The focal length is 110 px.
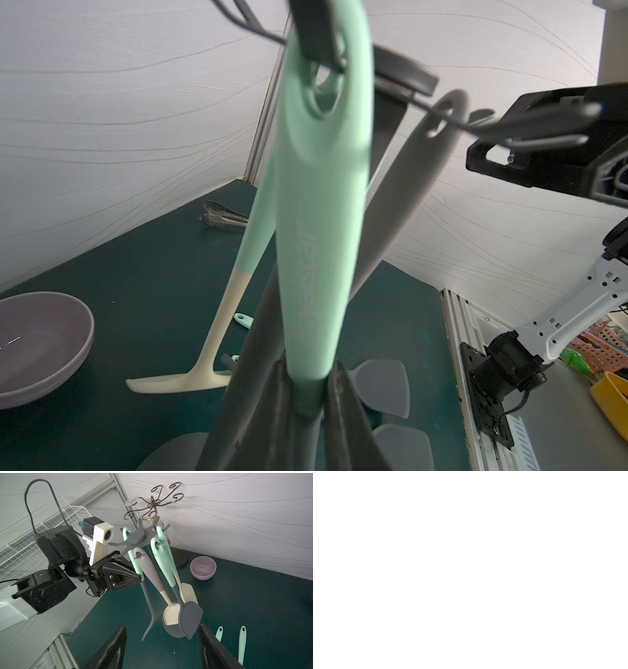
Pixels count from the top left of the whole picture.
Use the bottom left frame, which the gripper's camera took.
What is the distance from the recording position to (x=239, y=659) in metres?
0.355

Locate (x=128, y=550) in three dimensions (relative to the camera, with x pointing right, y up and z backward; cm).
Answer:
(-5.7, 3.0, -19.7)

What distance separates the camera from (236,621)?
0.416m

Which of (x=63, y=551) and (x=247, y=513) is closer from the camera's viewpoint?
(x=63, y=551)

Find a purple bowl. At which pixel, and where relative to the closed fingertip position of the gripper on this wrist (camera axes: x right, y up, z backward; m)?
[202, 568], offset (0.217, 0.052, -0.469)

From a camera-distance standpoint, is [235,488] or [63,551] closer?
[63,551]

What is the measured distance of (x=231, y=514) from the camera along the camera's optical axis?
43.4cm

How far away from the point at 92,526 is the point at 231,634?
1.738 feet

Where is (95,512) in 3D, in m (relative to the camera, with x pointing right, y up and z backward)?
(-0.336, 0.272, -0.566)

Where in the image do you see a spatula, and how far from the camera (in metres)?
(131, 554), 0.200 metres

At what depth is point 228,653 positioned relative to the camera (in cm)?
6.7

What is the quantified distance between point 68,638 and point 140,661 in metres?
0.422

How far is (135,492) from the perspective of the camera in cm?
59.5

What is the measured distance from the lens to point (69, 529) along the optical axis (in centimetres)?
22.3

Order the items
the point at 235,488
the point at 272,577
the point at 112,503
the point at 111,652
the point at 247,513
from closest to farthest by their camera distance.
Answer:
1. the point at 111,652
2. the point at 235,488
3. the point at 247,513
4. the point at 272,577
5. the point at 112,503

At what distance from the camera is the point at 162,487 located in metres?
0.494

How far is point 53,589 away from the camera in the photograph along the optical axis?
22.2 cm

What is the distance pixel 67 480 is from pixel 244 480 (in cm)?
66.3

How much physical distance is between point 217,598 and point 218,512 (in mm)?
340
